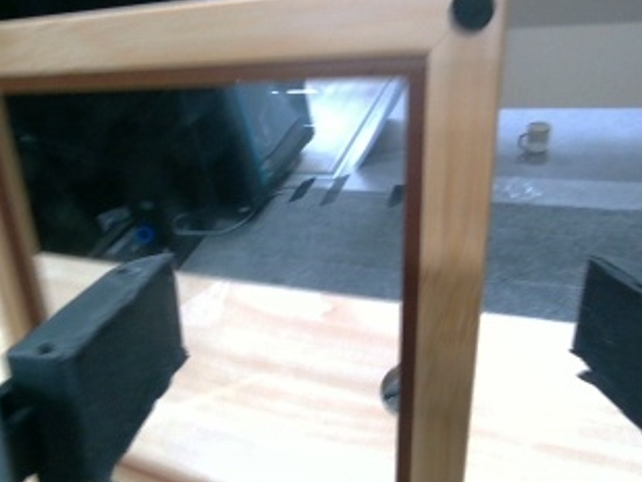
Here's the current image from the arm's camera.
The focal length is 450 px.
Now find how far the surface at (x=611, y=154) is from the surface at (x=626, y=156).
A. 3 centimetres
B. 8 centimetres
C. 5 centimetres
C
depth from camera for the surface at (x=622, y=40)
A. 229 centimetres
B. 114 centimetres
B
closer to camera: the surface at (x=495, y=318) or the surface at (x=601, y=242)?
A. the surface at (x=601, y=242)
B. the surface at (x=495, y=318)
B
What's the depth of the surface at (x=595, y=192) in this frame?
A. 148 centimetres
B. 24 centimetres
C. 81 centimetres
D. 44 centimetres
A
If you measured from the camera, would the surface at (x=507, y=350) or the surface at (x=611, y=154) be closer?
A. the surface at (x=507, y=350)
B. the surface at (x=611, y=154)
A
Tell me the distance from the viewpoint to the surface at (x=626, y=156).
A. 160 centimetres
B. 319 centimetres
A
